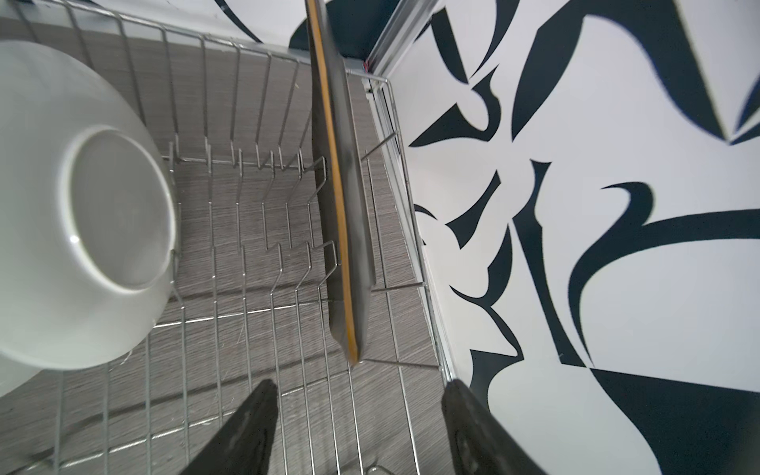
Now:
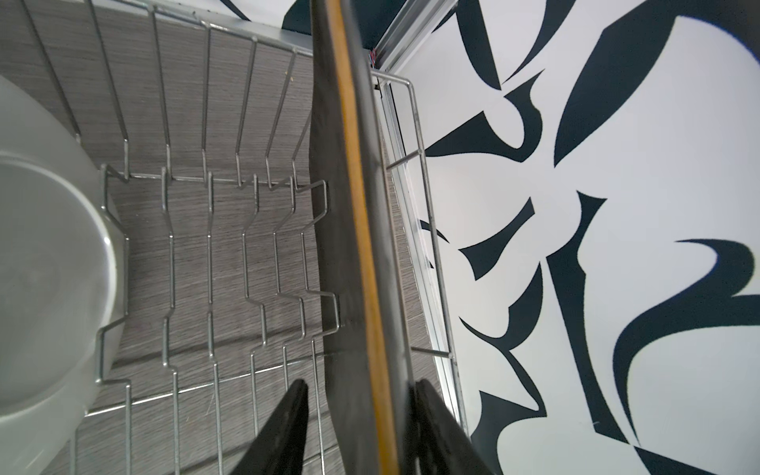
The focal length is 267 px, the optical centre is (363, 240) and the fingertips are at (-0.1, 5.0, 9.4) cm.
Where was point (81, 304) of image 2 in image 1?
[155, 239]
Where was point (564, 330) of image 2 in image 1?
[530, 278]
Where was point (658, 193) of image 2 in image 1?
[586, 151]
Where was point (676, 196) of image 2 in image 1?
[598, 152]
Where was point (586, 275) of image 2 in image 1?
[542, 227]
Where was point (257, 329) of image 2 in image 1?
[275, 281]
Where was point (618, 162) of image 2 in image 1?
[557, 131]
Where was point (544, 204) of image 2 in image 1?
[507, 174]
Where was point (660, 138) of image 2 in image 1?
[583, 109]
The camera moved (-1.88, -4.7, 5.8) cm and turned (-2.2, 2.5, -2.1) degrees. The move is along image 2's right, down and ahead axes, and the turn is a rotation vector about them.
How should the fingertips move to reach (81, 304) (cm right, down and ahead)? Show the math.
Match in image 1: (155, 239)
Lens distortion: small
With the camera's turn undone = (155, 239) rotated by (2.2, -2.5, 2.1) degrees = (136, 220)
Shift in y = 220 - 304 = -84 px
Pixels from centre = 220 - 240 = -20 px
Depth = (focal length × move down - pixels from centre × move ahead) / shift = (267 × (-4.7) - (-20) × 5.8) / (-84) = (-1254.9 - (-116)) / (-84) = -1138.9 / (-84) = 13.6 cm
Right of the camera ≈ -14.4 cm
Down from the camera ≈ 3.0 cm
From the fingertips = (right, down, depth) - fingertips = (-14.4, 3.0, 13.6) - (-0.1, 5.0, 9.4) = (-14.3, -2.0, 4.2) cm
Is that point where the fingertips would close? no
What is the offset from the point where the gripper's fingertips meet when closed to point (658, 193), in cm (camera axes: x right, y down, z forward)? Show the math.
Match in image 1: (586, 151)
Lens distortion: small
With the camera's turn undone = (586, 151) rotated by (2.2, -2.5, 2.1) degrees = (573, 151)
Shift in x = 573 - 658 = -85 px
Pixels from centre = 573 - 363 = 210 px
Depth = (focal length × move right - pixels from centre × move ahead) / shift = (267 × (-1.88) - 210 × 5.8) / (-85) = (-501.96 - 1218) / (-85) = -1719.96 / (-85) = 20.2 cm
Right of the camera ≈ 22.5 cm
Down from the camera ≈ -3.4 cm
From the fingertips = (right, down, depth) - fingertips = (22.5, -3.4, 20.2) - (-0.1, 5.0, 9.4) = (22.6, -8.4, 10.8) cm
Is that point where the fingertips would close? no
